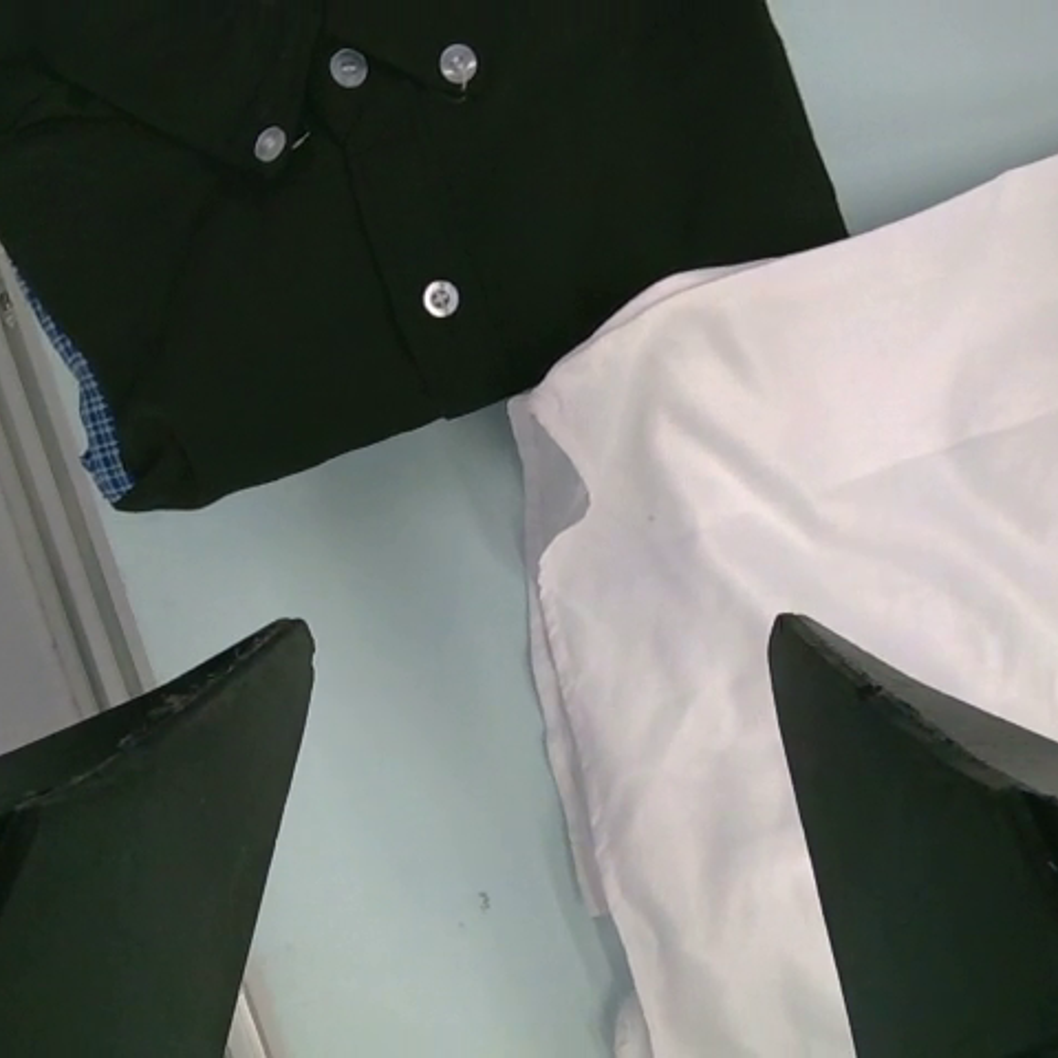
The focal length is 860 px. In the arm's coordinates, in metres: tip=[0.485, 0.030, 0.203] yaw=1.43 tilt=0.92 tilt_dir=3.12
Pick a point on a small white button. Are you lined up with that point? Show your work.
Small white button: pixel (347, 65)
Spot straight below the gripper: (622, 596)
Offset right in the picture ≈ -0.080 m
Offset up in the picture ≈ 0.173 m
Picture right, in the arm's axes = (cos(yaw), sin(yaw)) = (cos(1.43), sin(1.43)) = (0.140, 0.990)
Picture up, in the arm's axes = (-sin(yaw), cos(yaw)) = (-0.990, 0.140)
Move = offset right × picture right + offset up × picture up = -0.080 × (0.140, 0.990) + 0.173 × (-0.990, 0.140) = (-0.182, -0.055) m
Goal = tip + move = (0.485, 0.030) + (-0.182, -0.055) = (0.303, -0.025) m
Distance to move = √((-0.182)² + (-0.055)²) = 0.190 m
Lined up (within 0.02 m)? 0.190 ≥ 0.02, so no
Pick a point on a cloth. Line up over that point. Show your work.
Cloth: pixel (944, 435)
Spot straight below the gripper: (622, 596)
Offset right in the picture ≈ 0.118 m
Offset up in the picture ≈ 0.058 m
Picture right, in the arm's axes = (cos(yaw), sin(yaw)) = (cos(1.43), sin(1.43)) = (0.140, 0.990)
Picture up, in the arm's axes = (-sin(yaw), cos(yaw)) = (-0.990, 0.140)
Move = offset right × picture right + offset up × picture up = 0.118 × (0.140, 0.990) + 0.058 × (-0.990, 0.140) = (-0.041, 0.125) m
Goal = tip + move = (0.485, 0.030) + (-0.041, 0.125) = (0.444, 0.155) m
Distance to move = √((-0.041)² + 0.125²) = 0.132 m
Lined up before the move (within 0.02 m)? 0.132 ≥ 0.02, so no
